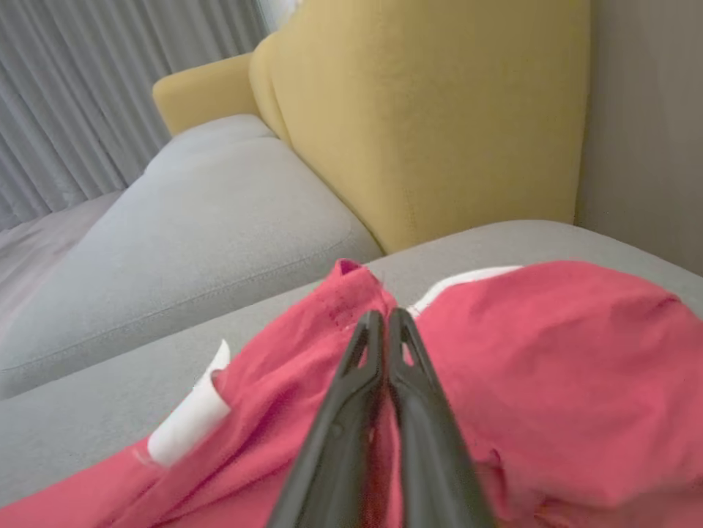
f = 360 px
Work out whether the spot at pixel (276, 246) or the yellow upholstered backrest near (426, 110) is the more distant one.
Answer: Probably the spot at pixel (276, 246).
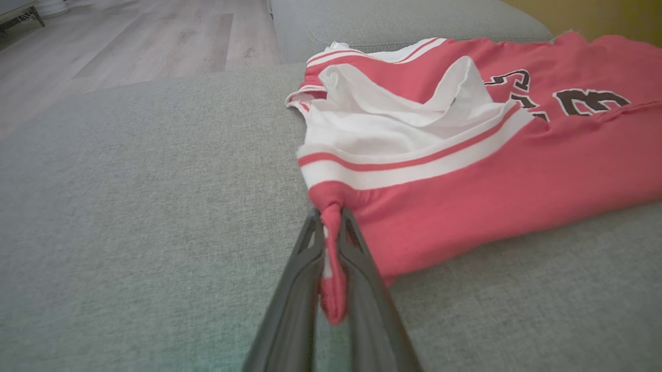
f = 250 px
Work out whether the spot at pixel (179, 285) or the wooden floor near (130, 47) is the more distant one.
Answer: Probably the wooden floor near (130, 47).
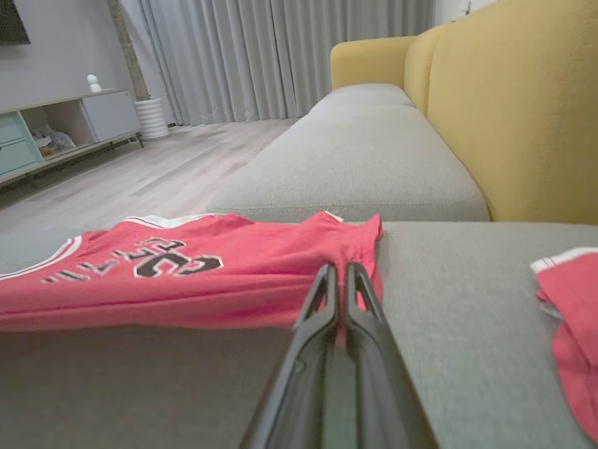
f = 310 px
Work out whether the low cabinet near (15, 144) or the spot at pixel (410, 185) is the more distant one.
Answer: Probably the low cabinet near (15, 144).
